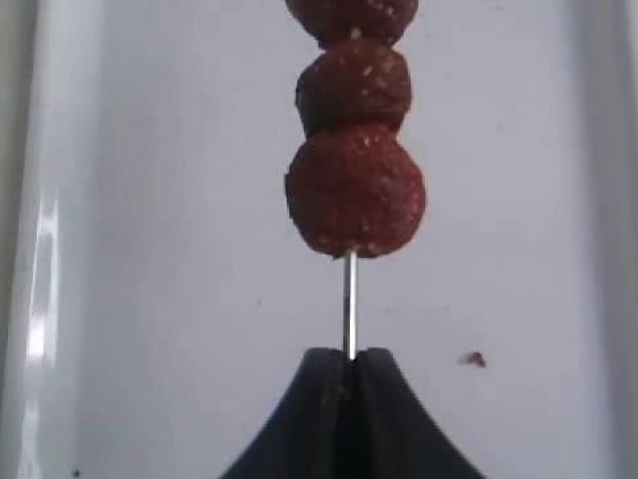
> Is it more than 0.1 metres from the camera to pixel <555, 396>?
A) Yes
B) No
A)
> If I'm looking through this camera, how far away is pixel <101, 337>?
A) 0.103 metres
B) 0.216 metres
B)
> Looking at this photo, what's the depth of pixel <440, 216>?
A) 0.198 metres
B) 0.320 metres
A)
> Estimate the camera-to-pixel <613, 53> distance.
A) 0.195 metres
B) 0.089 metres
A)
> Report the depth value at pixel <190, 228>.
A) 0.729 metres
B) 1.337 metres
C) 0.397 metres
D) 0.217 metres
D)
